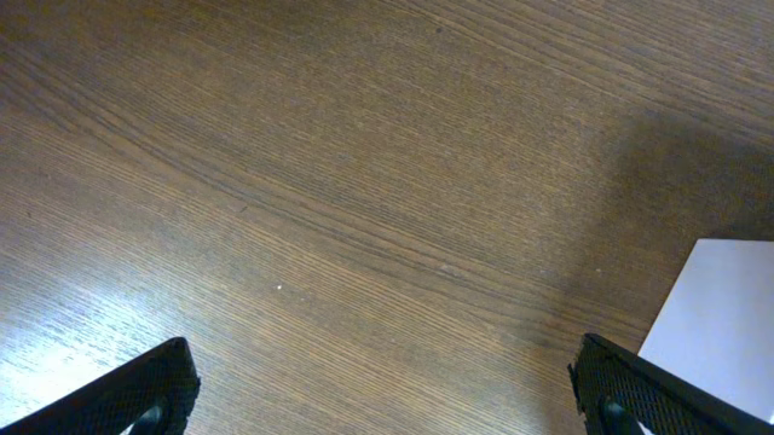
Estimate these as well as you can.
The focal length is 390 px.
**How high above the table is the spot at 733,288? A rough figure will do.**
5 cm.

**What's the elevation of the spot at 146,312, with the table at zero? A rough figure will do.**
0 cm.

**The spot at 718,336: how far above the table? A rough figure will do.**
5 cm.

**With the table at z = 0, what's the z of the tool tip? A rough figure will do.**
17 cm.

